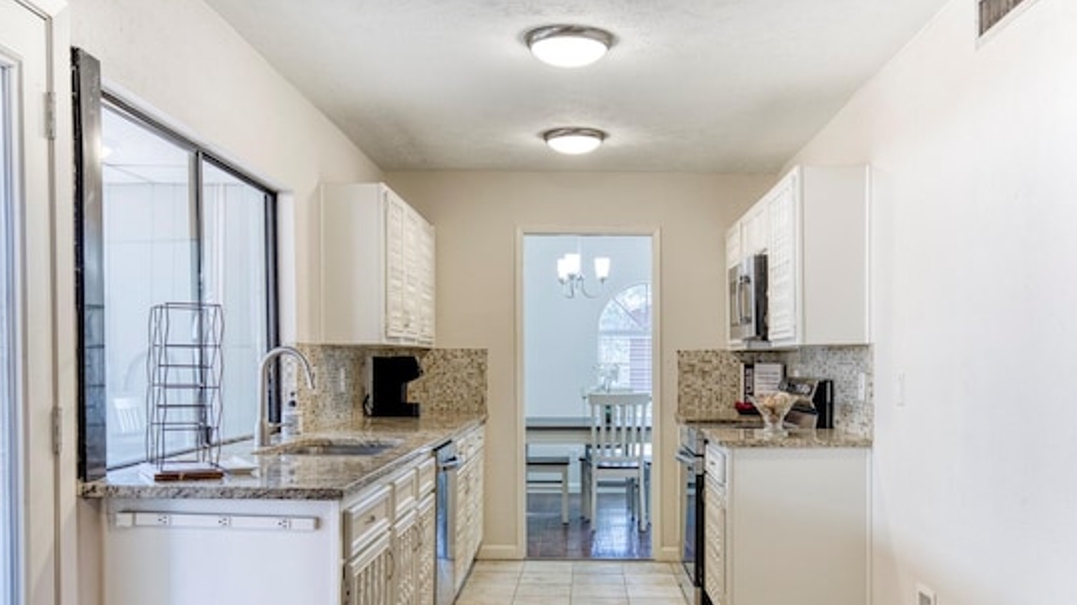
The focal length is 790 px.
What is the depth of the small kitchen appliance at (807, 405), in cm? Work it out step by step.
Edge pixels: (806, 376), (806, 427)
True span ≈ 24.8 cm
Apparent span = 427 − 376 = 51 px
Depth = focal length × true span ÷ apparent span = 790 × 24.8 ÷ 51 = 384.2 cm
